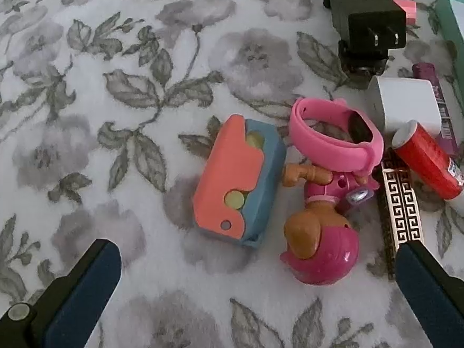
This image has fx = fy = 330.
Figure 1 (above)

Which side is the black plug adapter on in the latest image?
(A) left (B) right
B
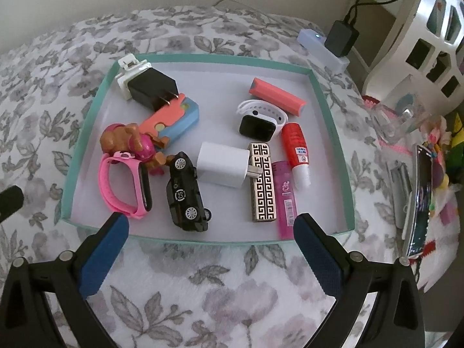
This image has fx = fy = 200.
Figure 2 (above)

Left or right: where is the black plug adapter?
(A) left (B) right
A
